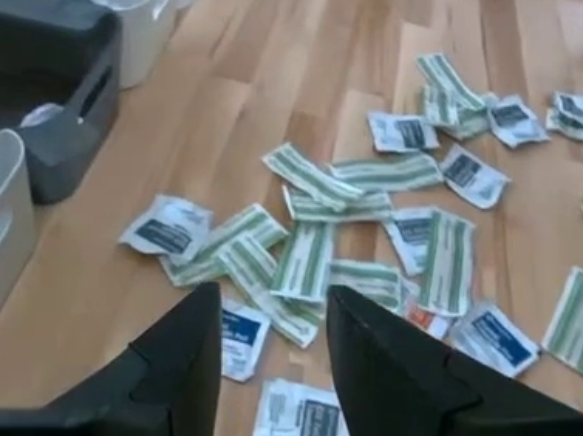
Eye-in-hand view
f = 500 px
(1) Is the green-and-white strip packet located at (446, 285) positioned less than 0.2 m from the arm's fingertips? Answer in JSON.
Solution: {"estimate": false}
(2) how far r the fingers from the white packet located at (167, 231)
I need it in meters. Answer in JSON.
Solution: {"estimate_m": 0.243}
